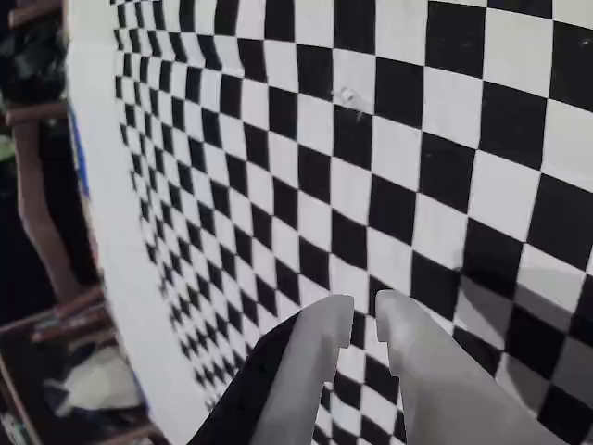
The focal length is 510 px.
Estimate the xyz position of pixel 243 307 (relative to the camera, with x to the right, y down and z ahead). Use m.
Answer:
(-0.052, 0.051, 0.286)

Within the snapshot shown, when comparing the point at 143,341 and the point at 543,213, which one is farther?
the point at 143,341

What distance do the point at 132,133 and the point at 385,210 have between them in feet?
0.855

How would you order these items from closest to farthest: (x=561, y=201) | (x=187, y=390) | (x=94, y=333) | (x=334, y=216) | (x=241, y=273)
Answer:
(x=561, y=201), (x=334, y=216), (x=241, y=273), (x=187, y=390), (x=94, y=333)

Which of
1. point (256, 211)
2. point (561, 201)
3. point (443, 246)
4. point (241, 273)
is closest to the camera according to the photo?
point (561, 201)

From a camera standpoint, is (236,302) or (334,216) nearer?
(334,216)

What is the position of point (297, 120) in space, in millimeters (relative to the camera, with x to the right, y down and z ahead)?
(-13, -37, 192)

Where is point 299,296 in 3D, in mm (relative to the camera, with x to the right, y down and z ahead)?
(-15, 35, 230)

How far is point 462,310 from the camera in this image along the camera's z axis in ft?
0.508

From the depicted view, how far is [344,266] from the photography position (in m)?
0.197

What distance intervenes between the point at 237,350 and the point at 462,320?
198 millimetres

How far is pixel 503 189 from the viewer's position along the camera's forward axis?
130 millimetres

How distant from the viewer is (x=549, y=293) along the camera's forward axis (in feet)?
0.416

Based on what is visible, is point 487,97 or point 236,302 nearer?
point 487,97

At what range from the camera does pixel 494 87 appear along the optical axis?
12.2 cm

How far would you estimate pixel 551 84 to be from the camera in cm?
10.9

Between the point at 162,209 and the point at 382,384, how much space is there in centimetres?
21.1

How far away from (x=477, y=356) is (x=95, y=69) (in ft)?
1.317

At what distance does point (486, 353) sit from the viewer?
15.2 centimetres

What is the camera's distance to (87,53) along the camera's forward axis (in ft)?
1.352

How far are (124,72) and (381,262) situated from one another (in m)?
0.268

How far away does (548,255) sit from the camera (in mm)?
124
